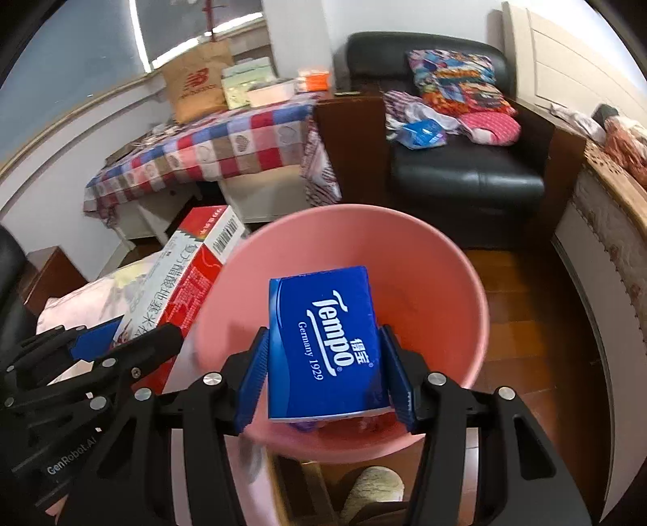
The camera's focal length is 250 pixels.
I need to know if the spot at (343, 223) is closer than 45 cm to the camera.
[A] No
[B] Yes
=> B
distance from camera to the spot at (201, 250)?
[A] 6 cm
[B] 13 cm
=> B
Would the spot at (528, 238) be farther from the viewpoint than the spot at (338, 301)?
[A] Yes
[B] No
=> A
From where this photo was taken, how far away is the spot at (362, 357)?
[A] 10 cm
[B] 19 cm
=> A
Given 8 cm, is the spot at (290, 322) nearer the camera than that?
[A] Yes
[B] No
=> B
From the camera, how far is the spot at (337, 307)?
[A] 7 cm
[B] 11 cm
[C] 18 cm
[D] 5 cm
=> B
